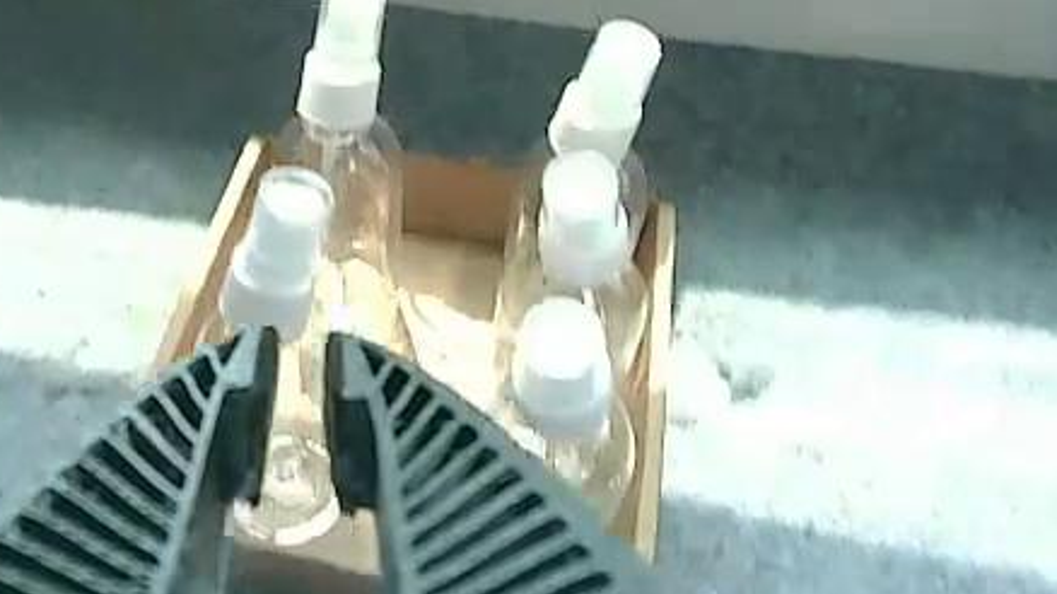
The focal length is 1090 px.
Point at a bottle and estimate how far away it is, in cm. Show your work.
Location: (336, 136)
Opposite edges: (281, 160), (401, 160)
Size in pixels = 401 − 281 = 120 px
Actual size ≈ 3.8 cm
Distance = focal length × actual size ÷ size in pixels = 1090 × 3.8 ÷ 120 = 34.5 cm
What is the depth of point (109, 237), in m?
0.423
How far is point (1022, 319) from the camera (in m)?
0.396
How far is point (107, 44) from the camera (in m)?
0.499
